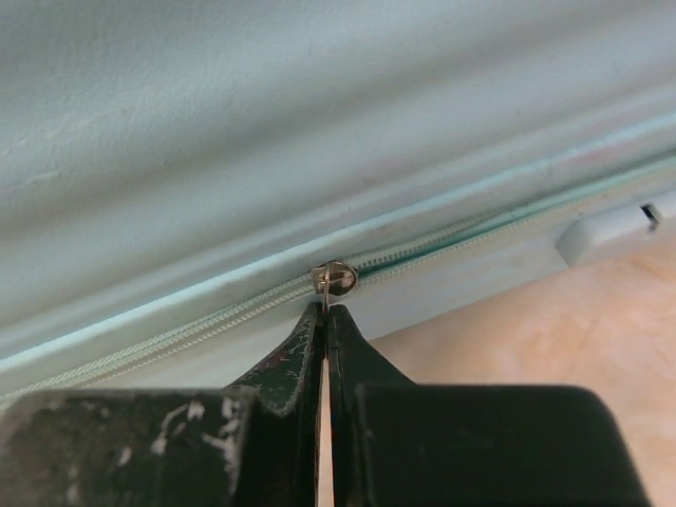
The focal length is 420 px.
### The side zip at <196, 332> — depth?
0.16 metres.

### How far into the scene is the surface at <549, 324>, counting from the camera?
0.23 metres.

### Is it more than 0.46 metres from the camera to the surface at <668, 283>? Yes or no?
No.

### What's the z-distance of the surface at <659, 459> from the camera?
0.20 metres.

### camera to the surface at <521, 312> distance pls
0.24 metres.

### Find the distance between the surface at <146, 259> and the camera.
0.14 metres.

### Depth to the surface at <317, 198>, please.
0.15 metres.

